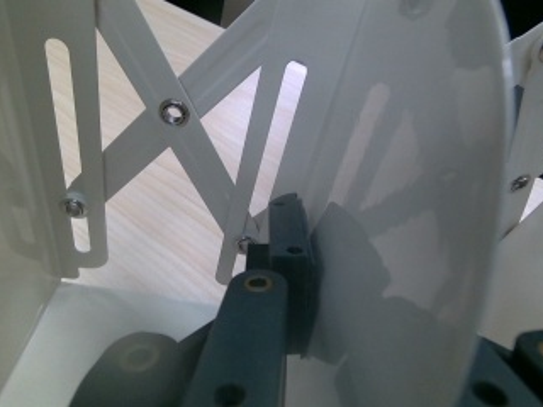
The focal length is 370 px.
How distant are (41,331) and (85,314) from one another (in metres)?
0.021

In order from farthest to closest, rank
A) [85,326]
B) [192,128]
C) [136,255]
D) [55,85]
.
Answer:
[55,85] > [136,255] > [85,326] > [192,128]

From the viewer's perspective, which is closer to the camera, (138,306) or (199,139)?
(199,139)

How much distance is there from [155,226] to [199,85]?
0.153m

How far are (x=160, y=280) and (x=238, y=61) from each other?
0.506 feet

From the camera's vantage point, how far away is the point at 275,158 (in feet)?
0.997

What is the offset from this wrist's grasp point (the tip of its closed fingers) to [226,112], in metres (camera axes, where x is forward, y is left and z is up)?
(0.227, 0.051, 0.090)

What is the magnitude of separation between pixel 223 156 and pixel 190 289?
0.395 ft

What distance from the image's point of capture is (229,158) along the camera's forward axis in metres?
0.300

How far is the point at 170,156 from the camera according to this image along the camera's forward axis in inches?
11.39

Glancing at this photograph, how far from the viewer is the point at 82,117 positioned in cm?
12.0

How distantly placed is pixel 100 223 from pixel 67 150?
0.488 ft

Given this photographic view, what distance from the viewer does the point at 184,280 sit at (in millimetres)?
222

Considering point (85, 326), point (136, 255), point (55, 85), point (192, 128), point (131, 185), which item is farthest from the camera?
point (55, 85)

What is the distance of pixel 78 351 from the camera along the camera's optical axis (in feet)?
0.609

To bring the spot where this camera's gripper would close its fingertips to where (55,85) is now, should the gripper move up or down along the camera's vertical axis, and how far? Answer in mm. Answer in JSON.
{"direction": "up", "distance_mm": 110}

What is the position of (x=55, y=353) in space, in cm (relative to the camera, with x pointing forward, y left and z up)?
(18.4, 10.8, -7.5)

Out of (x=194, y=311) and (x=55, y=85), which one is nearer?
(x=194, y=311)

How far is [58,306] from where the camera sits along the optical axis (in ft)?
0.652

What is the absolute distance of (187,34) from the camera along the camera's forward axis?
0.422 meters

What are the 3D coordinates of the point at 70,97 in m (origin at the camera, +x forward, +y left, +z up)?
(0.319, 0.174, 0.092)

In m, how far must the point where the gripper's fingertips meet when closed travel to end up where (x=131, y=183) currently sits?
0.190

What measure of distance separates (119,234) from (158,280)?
0.043m

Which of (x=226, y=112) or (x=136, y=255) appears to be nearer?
(x=136, y=255)

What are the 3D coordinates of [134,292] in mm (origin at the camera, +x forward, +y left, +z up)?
(212, 78, -51)

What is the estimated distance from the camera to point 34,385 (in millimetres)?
173
